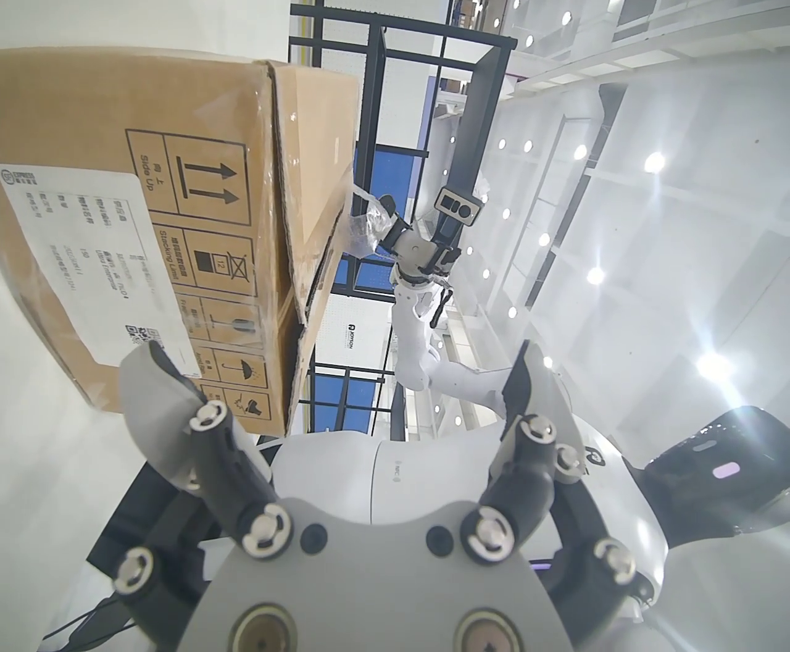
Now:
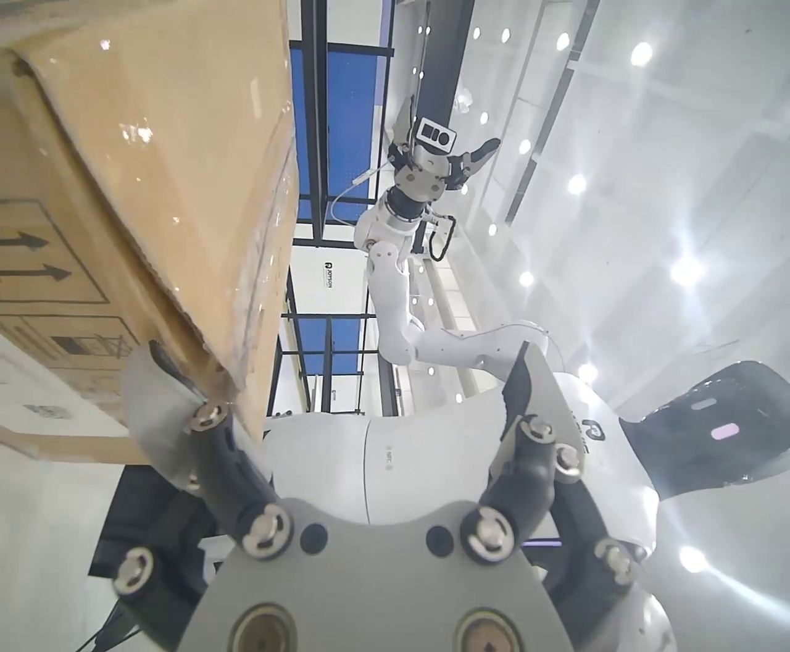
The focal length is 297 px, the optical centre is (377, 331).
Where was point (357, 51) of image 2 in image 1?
[398, 152]
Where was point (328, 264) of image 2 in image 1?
[351, 326]
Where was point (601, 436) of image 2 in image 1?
[601, 462]
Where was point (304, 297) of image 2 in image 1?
[325, 352]
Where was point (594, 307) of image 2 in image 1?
[618, 396]
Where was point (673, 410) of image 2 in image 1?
[676, 454]
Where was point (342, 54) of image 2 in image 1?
[386, 153]
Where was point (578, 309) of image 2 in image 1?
[601, 397]
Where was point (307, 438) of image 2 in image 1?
[321, 447]
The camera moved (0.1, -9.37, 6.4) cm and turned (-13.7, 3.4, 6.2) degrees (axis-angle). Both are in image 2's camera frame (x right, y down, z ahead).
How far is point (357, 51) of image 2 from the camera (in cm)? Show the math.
In image 1: (398, 152)
Lens distortion: too large to triangulate
Depth ≈ 212.1 cm
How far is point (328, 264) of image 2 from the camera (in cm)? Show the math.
In image 1: (351, 326)
Lens distortion: small
With the camera's turn undone = (351, 326) rotated by (13.7, -3.4, -6.2) degrees = (328, 257)
Shift in y = 257 − 264 = -7 px, too small to triangulate
Depth ≈ 338.0 cm
